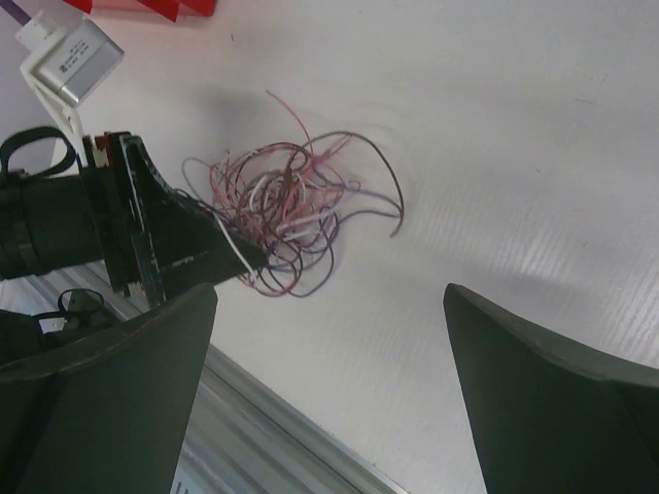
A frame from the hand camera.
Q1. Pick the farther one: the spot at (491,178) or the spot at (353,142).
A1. The spot at (353,142)

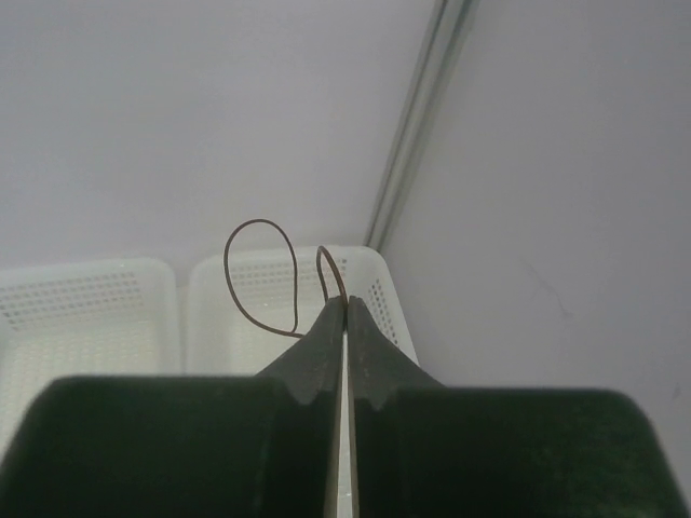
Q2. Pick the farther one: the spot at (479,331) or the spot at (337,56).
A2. The spot at (479,331)

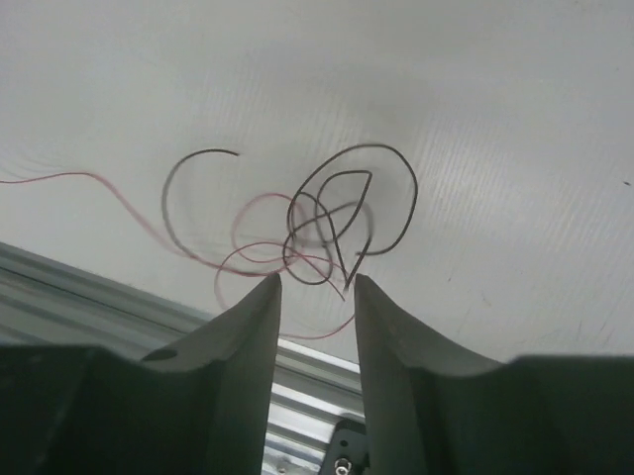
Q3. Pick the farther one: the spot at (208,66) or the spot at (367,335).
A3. The spot at (208,66)

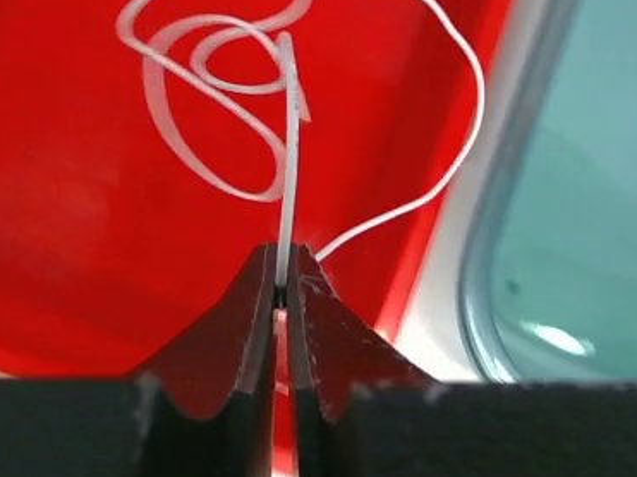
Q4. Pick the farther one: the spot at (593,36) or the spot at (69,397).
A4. The spot at (593,36)

